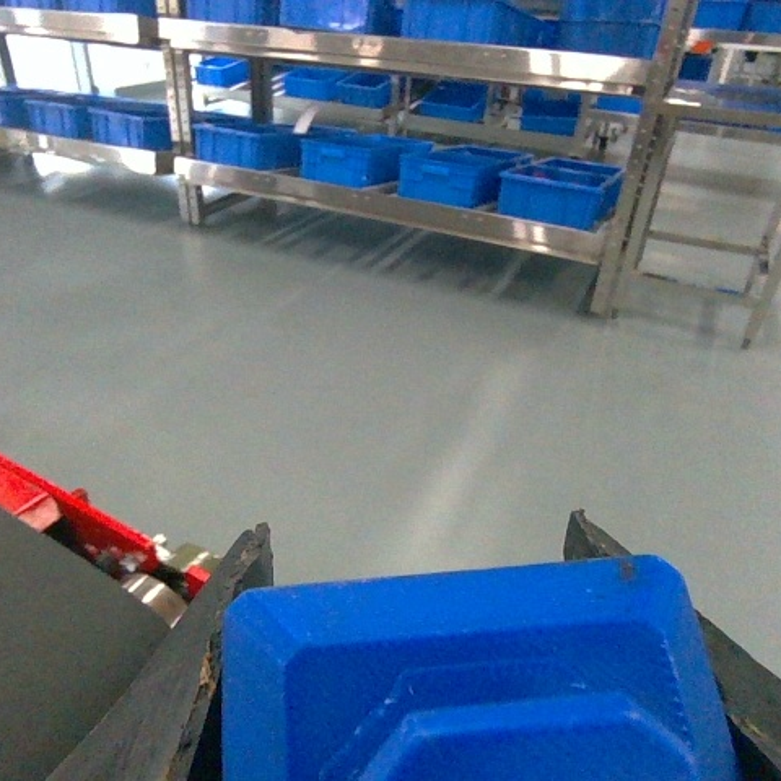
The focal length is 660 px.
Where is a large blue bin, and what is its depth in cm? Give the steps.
Location: (549, 671)
Edge pixels: (225, 668), (710, 668)
Apparent span = 710 - 225 = 485 px
Actual span ≈ 4.7 cm
Depth = focal length * actual span / apparent span = 660 * 4.7 / 485 = 6.4 cm
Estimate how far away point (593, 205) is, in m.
2.25
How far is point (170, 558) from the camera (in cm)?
45.9
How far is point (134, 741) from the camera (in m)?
0.06
